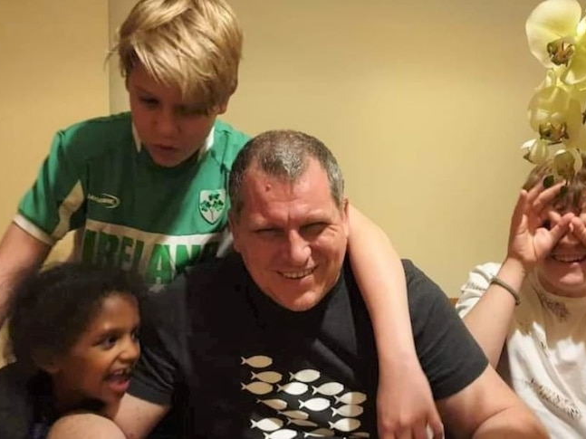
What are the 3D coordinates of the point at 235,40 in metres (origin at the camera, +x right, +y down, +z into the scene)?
(-0.09, -0.29, 1.26)

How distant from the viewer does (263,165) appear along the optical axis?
1.20 metres

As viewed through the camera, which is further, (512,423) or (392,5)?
(392,5)

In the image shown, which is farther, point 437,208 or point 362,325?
point 437,208

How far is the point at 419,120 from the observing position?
234 centimetres

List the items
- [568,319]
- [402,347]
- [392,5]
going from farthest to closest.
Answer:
[392,5], [568,319], [402,347]

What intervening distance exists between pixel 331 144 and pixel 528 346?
1.00 m

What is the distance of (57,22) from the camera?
2086mm

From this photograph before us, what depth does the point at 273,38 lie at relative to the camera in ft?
7.28

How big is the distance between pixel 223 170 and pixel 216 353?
1.04 feet

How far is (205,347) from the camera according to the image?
4.31 feet

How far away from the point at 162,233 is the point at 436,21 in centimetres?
133

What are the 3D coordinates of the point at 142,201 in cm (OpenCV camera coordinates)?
(-26, -3, 134)

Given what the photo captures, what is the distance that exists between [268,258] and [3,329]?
480mm

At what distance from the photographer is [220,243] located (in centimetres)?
140

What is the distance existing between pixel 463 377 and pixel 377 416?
153 mm

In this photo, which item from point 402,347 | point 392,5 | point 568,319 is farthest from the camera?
point 392,5

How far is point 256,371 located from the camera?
129cm

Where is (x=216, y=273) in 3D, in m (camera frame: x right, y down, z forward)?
(-0.13, 0.09, 1.35)

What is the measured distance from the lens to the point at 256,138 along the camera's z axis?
126 cm

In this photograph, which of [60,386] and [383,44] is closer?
[60,386]

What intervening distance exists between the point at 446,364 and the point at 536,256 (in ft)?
1.03

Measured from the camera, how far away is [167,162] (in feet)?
4.30
